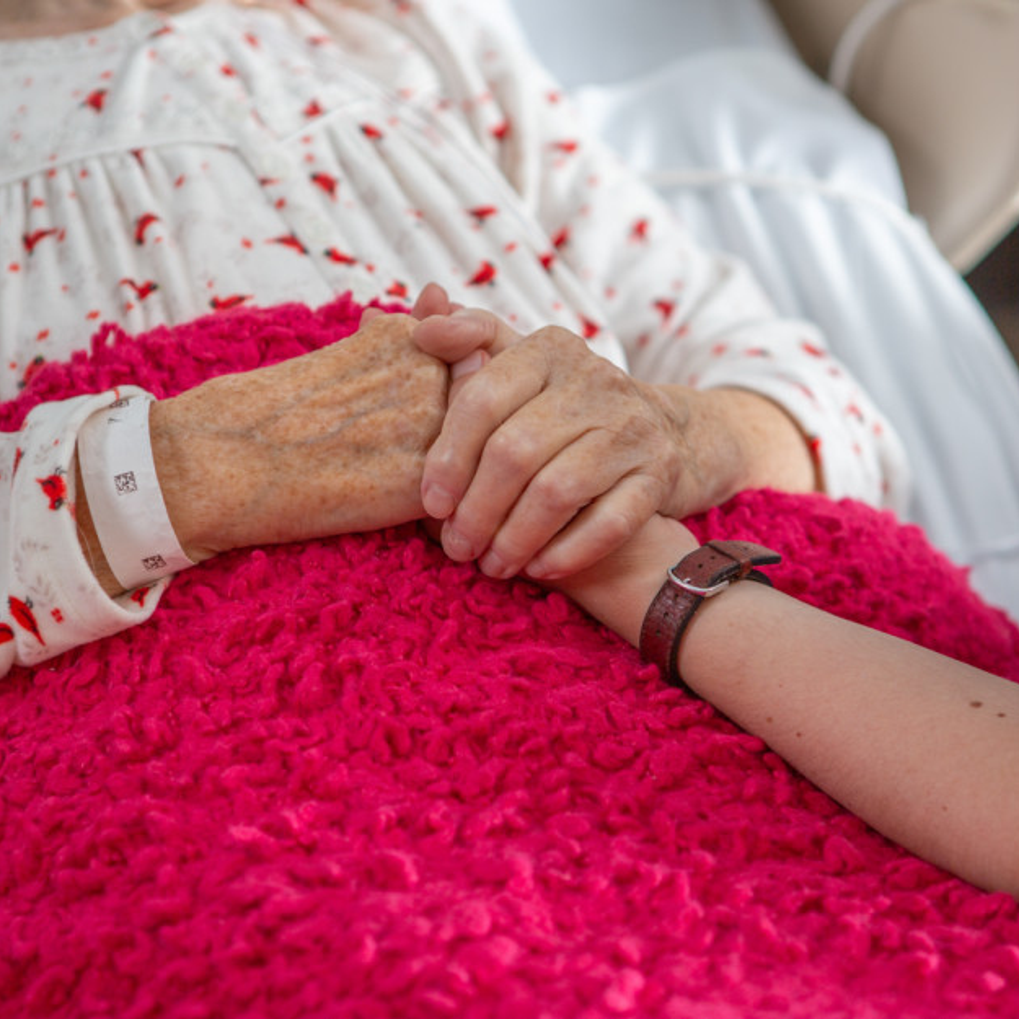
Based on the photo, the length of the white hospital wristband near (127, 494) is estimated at six centimetres.
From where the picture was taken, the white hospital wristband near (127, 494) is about fifty-three centimetres away.
